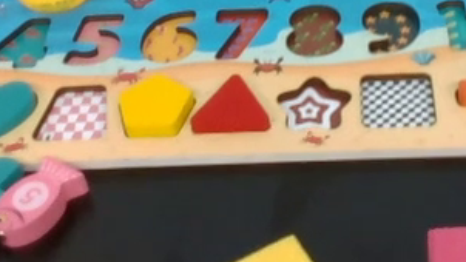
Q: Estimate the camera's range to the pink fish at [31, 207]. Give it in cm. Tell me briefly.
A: Seen from the camera, the pink fish at [31, 207] lies at a depth of 39.0 cm.
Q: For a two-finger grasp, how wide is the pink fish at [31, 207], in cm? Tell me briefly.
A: Width-wise, the pink fish at [31, 207] comes in at 2.4 cm.
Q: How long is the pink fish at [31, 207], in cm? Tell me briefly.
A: The maximum extent of the pink fish at [31, 207] is roughly 4.0 cm.
